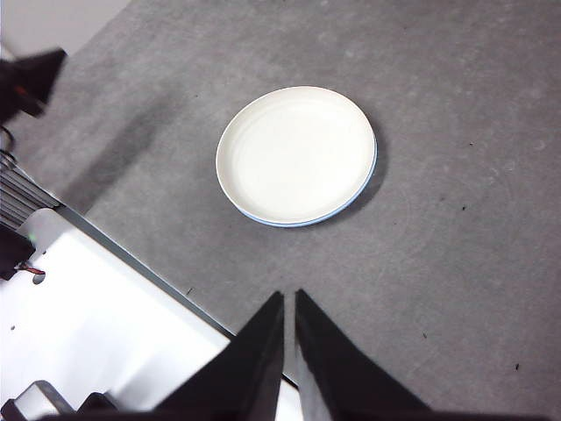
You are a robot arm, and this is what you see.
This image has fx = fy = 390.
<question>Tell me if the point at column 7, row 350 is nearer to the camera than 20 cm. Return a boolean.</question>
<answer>False</answer>
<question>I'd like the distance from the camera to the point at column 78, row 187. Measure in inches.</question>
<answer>Approx. 23.5 in.</answer>
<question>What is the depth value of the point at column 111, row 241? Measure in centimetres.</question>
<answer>Approx. 53.7 cm.</answer>
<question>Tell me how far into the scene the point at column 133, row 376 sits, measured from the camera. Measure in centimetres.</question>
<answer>Approx. 43.5 cm.</answer>
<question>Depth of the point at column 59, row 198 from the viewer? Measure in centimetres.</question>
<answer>Approx. 59.5 cm.</answer>
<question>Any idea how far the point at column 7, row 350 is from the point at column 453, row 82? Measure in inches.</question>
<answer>Approx. 26.0 in.</answer>
